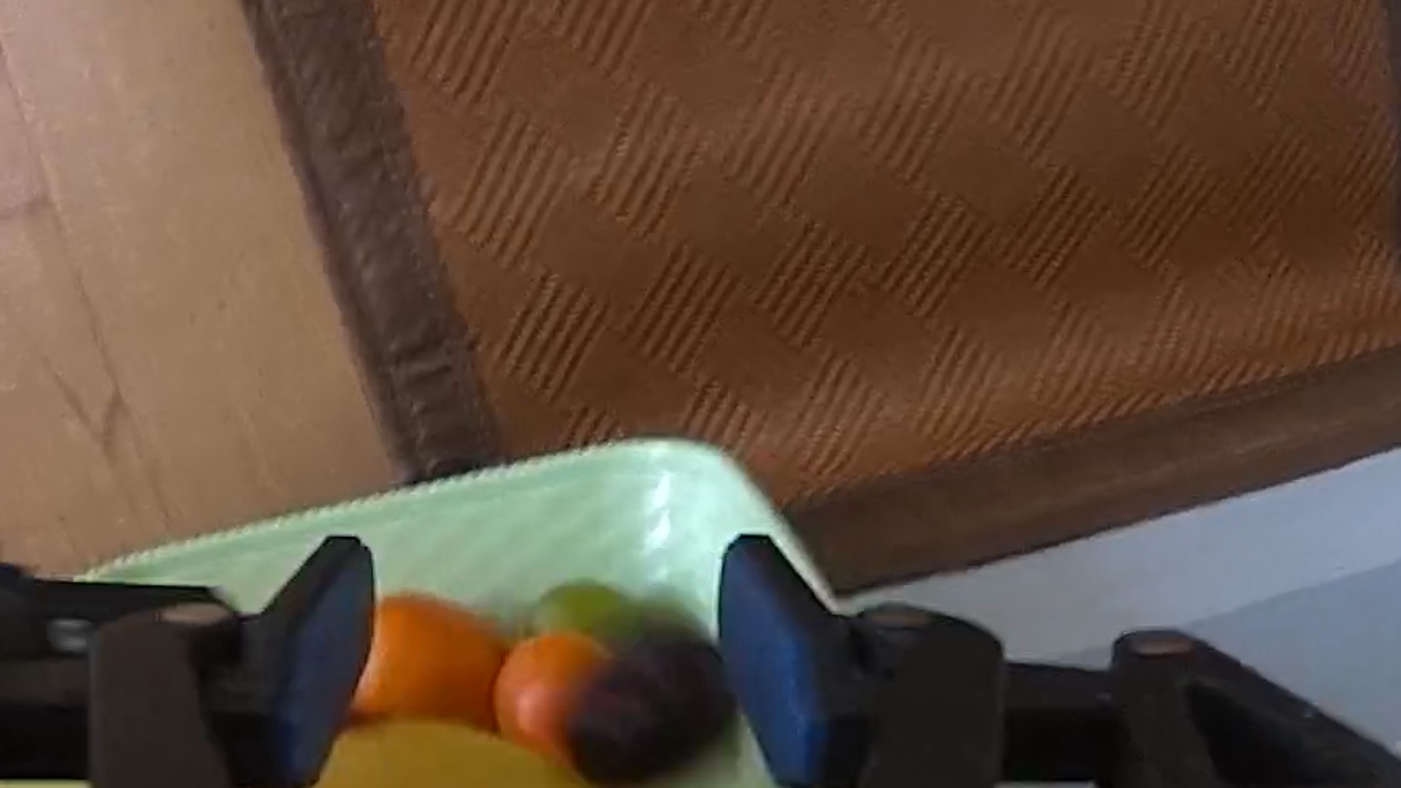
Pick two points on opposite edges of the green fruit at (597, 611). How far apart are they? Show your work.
Actual span: about 2.5 cm
Endpoints: (537, 602), (647, 620)
Span in pixels = sqrt((647 - 537)^2 + (620 - 602)^2) = 111 px
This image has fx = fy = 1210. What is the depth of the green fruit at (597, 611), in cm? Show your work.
Depth = focal length * actual span / span in pixels = 1210 * 2.5 / 111 = 27.3 cm
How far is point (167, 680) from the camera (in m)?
0.083
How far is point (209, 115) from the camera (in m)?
0.368
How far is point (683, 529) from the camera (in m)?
0.259
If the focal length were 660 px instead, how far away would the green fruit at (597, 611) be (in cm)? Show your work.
Depth = focal length * actual span / span in pixels = 660 * 2.5 / 111 = 14.9 cm
